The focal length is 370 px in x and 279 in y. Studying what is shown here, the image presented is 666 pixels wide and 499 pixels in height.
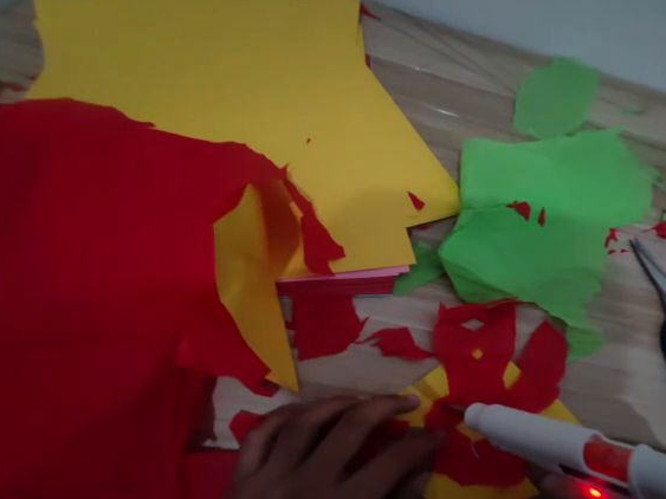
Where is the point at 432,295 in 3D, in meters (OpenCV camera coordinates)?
(0.070, 0.043, 0.252)

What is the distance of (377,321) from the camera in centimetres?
24.3

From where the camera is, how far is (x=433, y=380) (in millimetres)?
220

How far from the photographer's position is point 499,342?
0.225 m

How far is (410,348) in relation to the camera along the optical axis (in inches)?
9.13

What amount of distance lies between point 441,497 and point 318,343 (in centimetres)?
13.6

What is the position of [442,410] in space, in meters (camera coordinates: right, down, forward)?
(0.067, 0.134, 0.210)

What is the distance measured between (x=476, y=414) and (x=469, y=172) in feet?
0.727

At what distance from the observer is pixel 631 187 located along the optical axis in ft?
0.891

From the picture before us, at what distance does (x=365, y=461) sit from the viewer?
17.6 cm

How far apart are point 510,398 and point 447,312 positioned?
8.3 centimetres

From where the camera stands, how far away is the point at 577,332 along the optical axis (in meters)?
0.224

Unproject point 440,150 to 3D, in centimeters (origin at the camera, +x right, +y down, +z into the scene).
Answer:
(9.1, -11.1, 31.2)

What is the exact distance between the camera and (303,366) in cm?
23.1

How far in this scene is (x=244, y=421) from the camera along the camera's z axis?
0.701 ft

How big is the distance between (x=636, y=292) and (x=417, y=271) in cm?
18.5
